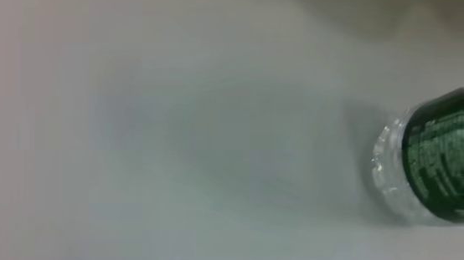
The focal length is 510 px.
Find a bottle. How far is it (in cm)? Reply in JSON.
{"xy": [418, 154], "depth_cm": 22.0}
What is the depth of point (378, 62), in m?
0.27
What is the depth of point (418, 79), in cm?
27.4
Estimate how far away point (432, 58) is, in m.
0.28
